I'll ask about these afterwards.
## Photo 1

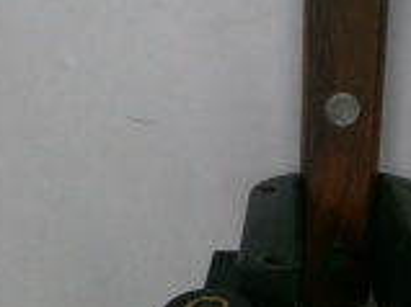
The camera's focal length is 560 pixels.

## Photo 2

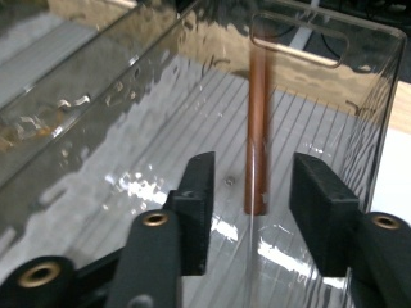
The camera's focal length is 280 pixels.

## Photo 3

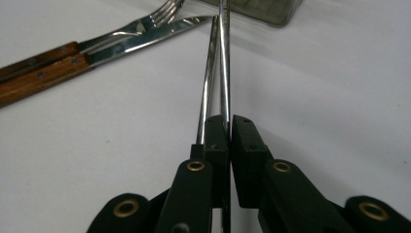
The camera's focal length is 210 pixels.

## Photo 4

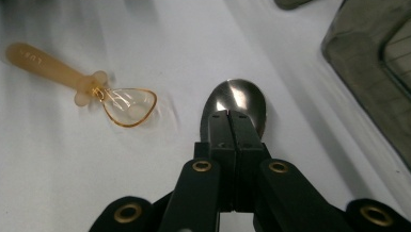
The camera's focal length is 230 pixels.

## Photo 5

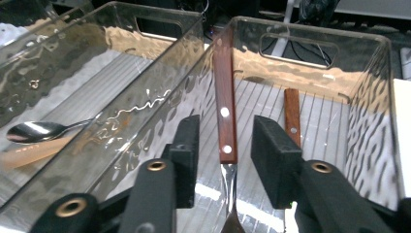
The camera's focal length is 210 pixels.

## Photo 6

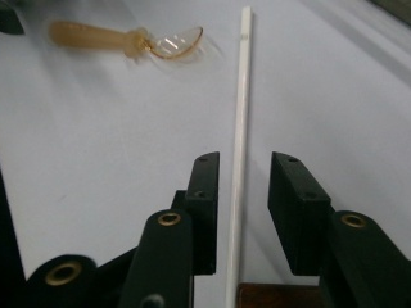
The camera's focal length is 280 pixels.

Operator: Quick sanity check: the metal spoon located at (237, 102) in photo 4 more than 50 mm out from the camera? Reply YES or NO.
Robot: YES
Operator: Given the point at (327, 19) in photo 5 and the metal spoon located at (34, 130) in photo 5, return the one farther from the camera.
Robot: Farther: the point at (327, 19) in photo 5
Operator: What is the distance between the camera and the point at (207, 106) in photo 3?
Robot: Maybe 146 mm.
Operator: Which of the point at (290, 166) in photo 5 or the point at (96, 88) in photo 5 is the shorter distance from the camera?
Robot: The point at (290, 166) in photo 5, by the look of it.
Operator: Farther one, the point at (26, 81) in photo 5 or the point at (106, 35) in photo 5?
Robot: The point at (106, 35) in photo 5, by depth.
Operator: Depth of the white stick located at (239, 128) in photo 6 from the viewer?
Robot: Depth: 160 mm.
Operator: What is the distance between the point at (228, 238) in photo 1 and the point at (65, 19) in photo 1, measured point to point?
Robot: Straight line: 53 mm.
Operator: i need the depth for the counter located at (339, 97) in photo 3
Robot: 136 mm from the camera.
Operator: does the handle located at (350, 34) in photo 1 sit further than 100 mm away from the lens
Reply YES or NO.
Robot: NO
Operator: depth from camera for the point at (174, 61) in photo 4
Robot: 159 mm from the camera.
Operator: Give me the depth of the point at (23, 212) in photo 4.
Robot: That's 131 mm.
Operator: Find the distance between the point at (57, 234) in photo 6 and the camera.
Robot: About 157 mm from the camera.
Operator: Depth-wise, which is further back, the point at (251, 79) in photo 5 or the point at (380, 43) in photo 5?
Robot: The point at (251, 79) in photo 5 is further away.
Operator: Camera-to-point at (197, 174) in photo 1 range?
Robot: 110 mm.
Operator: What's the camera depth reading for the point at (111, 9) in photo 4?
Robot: It's 188 mm away.
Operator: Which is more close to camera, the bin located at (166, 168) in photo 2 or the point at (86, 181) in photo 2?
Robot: The point at (86, 181) in photo 2, I think.
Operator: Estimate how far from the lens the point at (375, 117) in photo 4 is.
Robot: The point at (375, 117) in photo 4 sits about 122 mm away.
